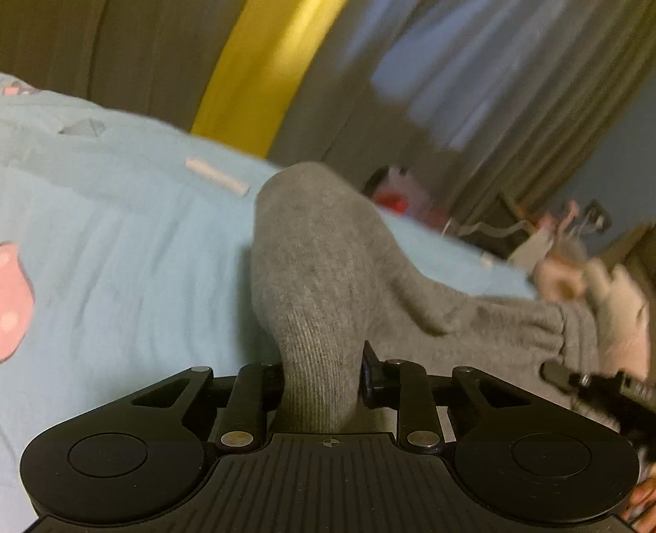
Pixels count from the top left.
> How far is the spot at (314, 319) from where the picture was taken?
10.8 centimetres
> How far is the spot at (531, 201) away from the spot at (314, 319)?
169.0 centimetres
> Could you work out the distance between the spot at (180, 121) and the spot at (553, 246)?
117.3 centimetres
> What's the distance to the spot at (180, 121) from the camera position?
86.5 centimetres
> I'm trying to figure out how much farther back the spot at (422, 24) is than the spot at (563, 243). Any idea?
11.0 centimetres
